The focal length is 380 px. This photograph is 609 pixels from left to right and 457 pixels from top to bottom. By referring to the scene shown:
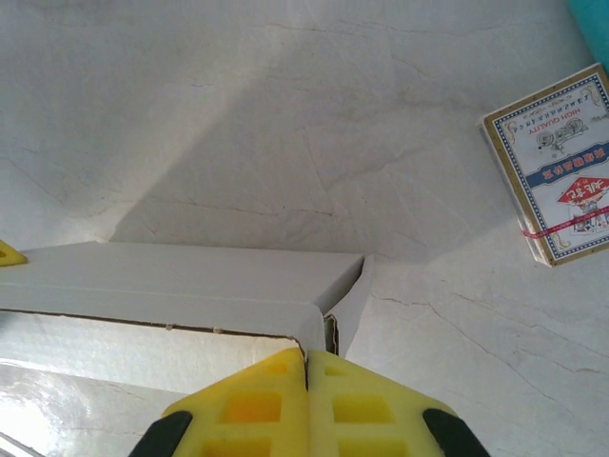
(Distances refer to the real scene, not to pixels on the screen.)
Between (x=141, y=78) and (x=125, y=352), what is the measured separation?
215 millimetres

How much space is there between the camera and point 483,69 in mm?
212

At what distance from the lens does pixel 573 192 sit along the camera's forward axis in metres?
0.191

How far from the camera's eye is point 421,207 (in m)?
0.227

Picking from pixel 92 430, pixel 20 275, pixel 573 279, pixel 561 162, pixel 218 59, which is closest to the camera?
pixel 20 275

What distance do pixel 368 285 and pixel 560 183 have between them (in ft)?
0.378

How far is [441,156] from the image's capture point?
0.221m

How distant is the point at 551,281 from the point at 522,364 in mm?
53

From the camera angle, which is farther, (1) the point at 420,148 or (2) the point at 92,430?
(2) the point at 92,430

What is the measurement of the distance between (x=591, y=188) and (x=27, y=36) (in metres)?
0.387

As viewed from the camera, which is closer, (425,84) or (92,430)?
(425,84)

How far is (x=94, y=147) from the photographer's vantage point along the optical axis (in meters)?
0.276

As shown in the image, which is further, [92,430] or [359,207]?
[92,430]

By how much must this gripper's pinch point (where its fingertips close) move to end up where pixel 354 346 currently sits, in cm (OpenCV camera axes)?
(3.4, 4.1, 15.2)

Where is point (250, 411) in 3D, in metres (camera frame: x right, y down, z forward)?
(-0.010, 0.035, 0.072)

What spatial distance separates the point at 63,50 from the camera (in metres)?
0.274

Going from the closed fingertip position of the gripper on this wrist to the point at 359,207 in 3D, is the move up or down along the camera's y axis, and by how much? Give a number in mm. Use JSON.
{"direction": "up", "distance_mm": 49}

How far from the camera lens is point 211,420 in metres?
0.062

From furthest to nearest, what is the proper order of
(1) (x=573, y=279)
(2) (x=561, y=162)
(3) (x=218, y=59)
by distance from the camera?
(3) (x=218, y=59), (1) (x=573, y=279), (2) (x=561, y=162)

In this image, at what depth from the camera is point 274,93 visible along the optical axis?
241 millimetres

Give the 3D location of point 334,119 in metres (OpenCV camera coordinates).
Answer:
(0.022, -0.069, 0.234)

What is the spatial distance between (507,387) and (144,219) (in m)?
0.266

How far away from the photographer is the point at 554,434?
0.222m

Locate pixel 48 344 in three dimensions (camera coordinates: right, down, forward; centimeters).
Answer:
(-8.2, 3.7, 12.0)

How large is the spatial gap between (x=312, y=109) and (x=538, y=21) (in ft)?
0.435

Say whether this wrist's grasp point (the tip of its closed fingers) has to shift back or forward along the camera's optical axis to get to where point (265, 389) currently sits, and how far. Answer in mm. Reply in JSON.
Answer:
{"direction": "back", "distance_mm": 22}

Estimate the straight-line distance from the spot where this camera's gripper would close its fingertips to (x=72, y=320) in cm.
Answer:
7.5
